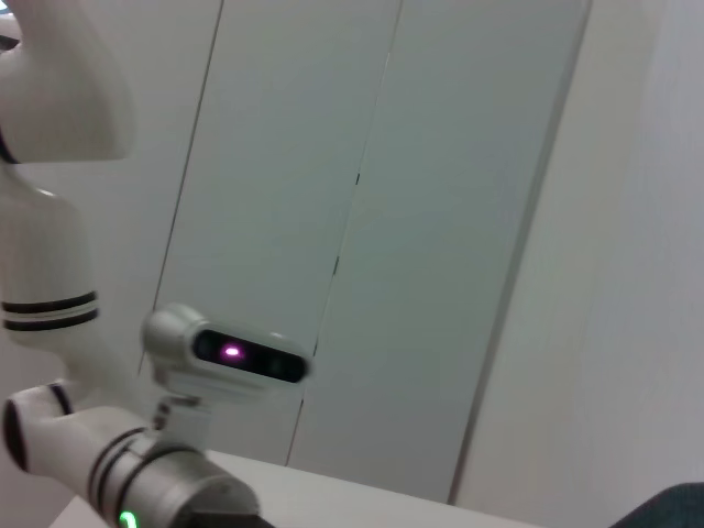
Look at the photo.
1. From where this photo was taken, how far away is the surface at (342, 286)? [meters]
roughly 1.404 m
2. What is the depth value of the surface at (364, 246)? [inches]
roughly 54.6 in
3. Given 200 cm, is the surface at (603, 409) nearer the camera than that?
yes
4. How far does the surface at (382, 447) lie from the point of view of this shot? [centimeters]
roughly 144.9 cm
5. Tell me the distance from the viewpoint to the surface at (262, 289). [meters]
roughly 1.423 m
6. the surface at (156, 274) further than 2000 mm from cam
no
